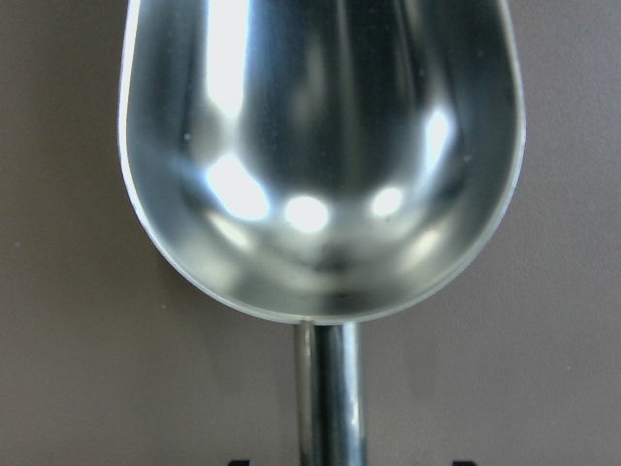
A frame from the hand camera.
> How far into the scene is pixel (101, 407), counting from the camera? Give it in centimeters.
17 cm
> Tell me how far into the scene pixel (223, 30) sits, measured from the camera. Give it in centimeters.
12 cm
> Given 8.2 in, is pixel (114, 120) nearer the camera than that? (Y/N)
Y
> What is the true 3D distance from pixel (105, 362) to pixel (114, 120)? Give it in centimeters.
9 cm
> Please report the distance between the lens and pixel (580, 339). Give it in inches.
6 in
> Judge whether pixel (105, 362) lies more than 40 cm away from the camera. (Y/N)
N
